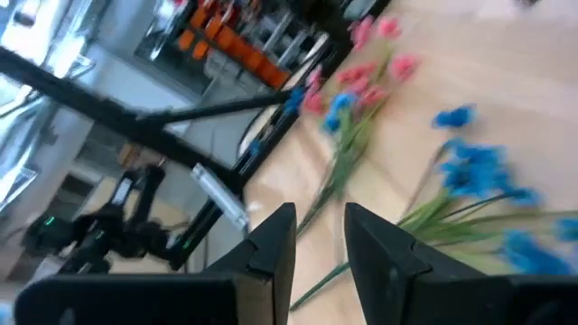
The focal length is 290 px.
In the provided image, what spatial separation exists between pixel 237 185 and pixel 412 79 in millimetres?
381

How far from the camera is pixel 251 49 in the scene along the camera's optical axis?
230.8 centimetres

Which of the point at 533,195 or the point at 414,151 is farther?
the point at 414,151

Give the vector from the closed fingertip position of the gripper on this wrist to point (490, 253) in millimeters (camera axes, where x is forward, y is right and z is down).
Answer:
(90, 129, 44)

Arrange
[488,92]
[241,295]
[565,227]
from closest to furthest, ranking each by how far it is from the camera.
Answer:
[241,295], [565,227], [488,92]

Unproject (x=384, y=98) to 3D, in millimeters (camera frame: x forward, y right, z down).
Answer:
(372, 121, -83)

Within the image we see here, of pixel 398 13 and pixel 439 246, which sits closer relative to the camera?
pixel 439 246

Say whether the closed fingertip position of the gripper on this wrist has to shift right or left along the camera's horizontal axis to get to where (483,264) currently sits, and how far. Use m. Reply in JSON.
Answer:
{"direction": "right", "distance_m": 0.124}

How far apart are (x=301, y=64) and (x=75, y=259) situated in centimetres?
58.5

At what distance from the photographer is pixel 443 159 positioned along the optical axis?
265 mm

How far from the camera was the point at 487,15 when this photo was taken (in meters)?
0.306

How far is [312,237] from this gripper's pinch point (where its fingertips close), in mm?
258

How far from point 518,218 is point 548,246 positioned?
2.3 centimetres

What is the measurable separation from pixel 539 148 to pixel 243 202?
1.504 feet

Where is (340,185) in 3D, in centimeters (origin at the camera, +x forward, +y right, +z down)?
(36.3, 6.3, 2.7)

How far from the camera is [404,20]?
42.8 cm

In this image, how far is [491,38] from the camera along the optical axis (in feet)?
0.943

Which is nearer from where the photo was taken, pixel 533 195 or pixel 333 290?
pixel 533 195

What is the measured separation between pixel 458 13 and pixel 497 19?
6.0 centimetres

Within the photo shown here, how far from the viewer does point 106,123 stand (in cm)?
48.3

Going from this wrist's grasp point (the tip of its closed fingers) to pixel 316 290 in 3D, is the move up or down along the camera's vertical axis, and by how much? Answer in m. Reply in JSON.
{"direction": "down", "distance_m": 0.117}

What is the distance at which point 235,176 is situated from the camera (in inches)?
23.38

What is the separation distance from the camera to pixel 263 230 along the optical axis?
0.080 meters

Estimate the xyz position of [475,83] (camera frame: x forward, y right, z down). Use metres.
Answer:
(0.277, 0.179, -0.077)

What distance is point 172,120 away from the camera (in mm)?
507

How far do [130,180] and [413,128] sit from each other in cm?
69.6

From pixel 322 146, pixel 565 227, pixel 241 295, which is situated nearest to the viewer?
pixel 241 295
